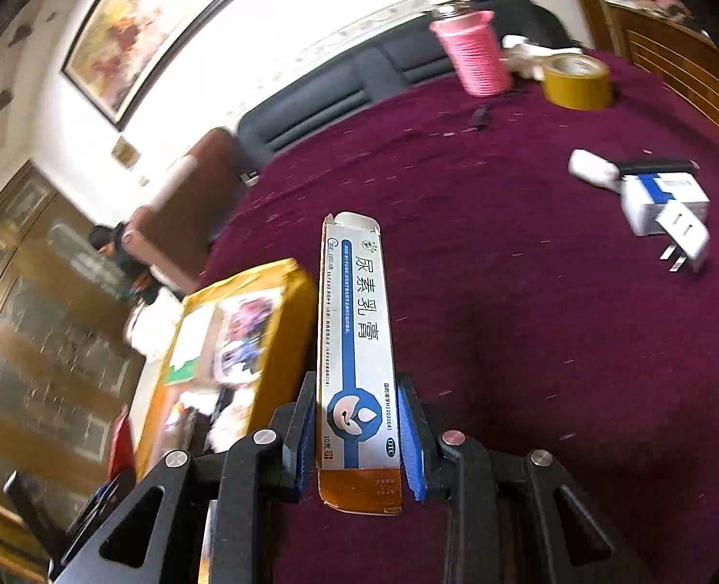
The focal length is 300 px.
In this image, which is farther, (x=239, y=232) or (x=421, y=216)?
(x=239, y=232)

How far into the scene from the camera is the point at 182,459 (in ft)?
0.192

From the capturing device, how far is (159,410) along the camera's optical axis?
30.4 cm

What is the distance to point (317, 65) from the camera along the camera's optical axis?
1283mm

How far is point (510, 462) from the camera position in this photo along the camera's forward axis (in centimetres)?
6.5

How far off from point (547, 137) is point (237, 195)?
1.578 metres

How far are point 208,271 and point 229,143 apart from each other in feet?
4.959

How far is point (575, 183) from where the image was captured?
0.682 ft

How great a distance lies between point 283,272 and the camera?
11.15 inches

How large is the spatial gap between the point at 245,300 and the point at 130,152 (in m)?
2.504

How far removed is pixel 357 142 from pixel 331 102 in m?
1.017

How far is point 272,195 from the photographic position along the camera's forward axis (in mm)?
544

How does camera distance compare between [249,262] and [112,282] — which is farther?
[112,282]

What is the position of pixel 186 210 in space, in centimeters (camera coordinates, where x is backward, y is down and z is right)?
(-129.3, -42.7, -87.8)

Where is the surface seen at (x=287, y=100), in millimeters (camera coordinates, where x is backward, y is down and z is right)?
(-1273, -998, -365)

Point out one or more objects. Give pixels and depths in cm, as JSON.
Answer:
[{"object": "box", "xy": [355, 347], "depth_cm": 11.5}]

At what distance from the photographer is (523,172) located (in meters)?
0.249

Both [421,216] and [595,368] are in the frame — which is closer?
[595,368]
